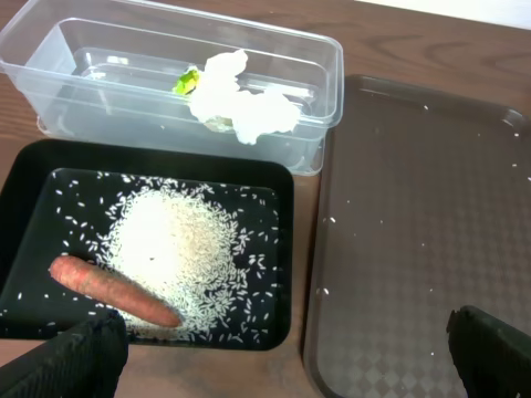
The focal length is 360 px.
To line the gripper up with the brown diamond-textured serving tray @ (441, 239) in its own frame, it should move 0.179 metres right and 0.150 metres down.
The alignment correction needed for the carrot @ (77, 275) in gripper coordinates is 0.182 metres left and 0.126 metres down.
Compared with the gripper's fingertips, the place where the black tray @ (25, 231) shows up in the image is higher.
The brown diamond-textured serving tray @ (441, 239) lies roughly 0.365 metres from the fingertips.
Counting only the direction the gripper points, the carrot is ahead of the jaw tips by 0.180 metres.
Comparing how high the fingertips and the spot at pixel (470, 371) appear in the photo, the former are higher.
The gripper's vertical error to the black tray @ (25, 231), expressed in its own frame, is 0.109 metres down.
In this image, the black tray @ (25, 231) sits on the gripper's left.
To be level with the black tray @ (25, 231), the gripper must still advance 0.227 metres.
